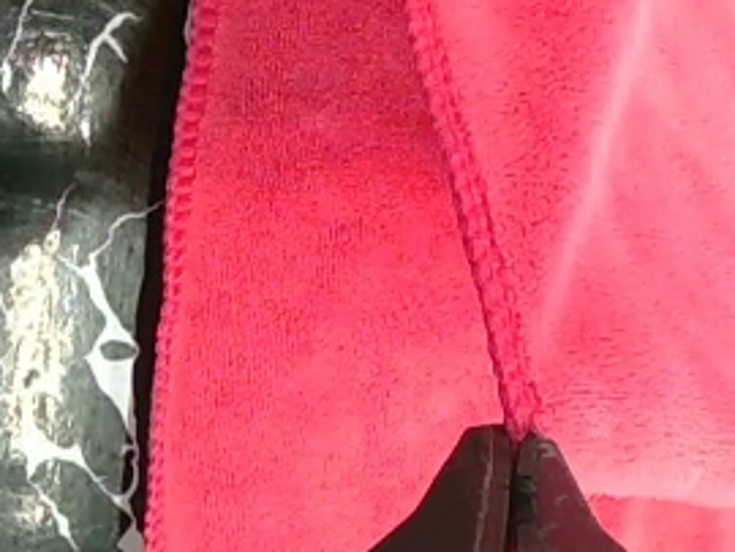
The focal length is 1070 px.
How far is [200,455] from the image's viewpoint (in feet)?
0.82

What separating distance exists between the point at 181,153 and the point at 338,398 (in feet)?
0.23

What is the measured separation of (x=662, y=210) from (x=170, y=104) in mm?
105

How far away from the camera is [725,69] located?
245mm

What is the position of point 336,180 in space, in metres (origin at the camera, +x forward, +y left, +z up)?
(0.246, 0.006, 0.021)

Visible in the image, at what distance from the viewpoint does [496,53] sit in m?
0.19

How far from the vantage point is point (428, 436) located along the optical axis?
0.27m

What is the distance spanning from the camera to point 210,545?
0.844 feet

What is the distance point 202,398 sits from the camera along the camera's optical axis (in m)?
0.25

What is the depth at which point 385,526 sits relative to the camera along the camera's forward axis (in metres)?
0.28

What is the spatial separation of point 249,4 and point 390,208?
0.05m

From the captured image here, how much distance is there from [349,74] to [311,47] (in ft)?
0.03

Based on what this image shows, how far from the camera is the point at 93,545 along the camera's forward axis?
0.25 meters

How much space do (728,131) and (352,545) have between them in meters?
0.14

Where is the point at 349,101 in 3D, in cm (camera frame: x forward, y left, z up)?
(24.1, 0.3, 3.9)

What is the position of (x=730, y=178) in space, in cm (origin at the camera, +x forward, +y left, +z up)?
(23.6, -8.3, 2.3)

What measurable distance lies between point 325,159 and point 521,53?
0.07 metres

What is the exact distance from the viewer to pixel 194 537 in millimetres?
255
